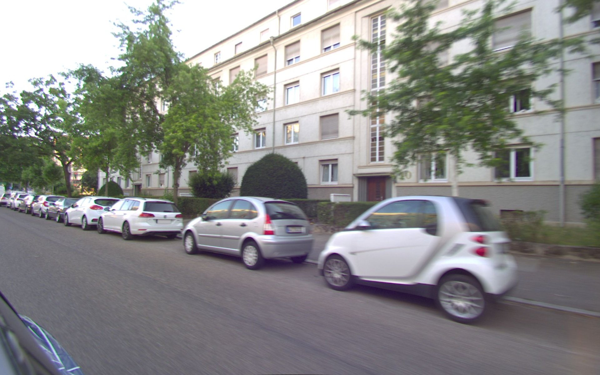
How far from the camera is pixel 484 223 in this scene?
151 inches

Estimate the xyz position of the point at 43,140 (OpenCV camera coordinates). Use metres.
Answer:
(-27.24, -4.80, 33.77)

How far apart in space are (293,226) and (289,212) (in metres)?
0.53

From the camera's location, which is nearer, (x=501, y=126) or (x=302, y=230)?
(x=302, y=230)

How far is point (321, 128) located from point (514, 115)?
45.8 ft

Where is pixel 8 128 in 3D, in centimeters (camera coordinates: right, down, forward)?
(-2845, -555, 3094)

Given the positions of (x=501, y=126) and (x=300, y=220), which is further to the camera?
(x=501, y=126)

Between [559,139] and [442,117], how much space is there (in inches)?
345

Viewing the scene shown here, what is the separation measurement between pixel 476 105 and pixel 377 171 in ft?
34.1

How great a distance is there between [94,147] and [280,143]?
14653mm

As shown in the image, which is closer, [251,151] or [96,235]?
[96,235]

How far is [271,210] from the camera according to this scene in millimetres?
6535

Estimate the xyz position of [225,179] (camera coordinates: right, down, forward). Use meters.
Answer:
(-5.20, -0.49, 23.16)

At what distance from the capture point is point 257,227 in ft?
20.9

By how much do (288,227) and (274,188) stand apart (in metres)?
9.87

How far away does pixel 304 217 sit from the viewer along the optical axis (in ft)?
23.2

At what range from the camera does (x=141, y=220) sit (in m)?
10.1

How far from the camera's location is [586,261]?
7136 mm

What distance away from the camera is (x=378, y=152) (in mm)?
22122

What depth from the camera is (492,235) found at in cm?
378

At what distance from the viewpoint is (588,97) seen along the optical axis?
12.7 m

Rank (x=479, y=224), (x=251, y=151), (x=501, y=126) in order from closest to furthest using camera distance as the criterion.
1. (x=479, y=224)
2. (x=501, y=126)
3. (x=251, y=151)

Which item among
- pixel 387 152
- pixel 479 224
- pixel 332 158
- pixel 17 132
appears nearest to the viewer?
pixel 479 224
